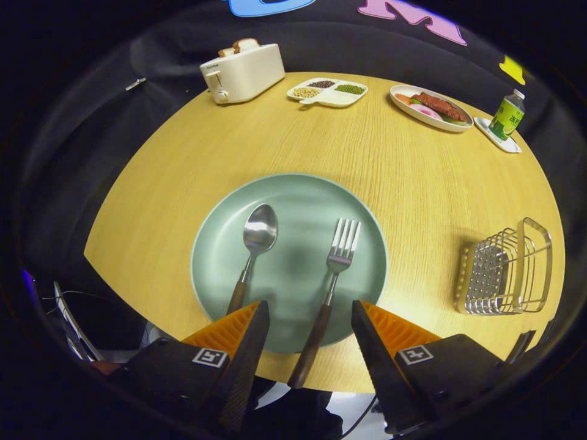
The camera sees the surface at (337, 288) at a depth of 7 inches.
Between the surface at (279, 137) and the surface at (148, 271), the one closer to the camera is the surface at (148, 271).
Going straight from the surface at (186, 212) to the surface at (214, 248) covers 4 inches.
The surface at (186, 212) has a depth from the camera of 11 inches.
Measured point to point, the surface at (337, 288) and the surface at (320, 245) are 2 inches apart.
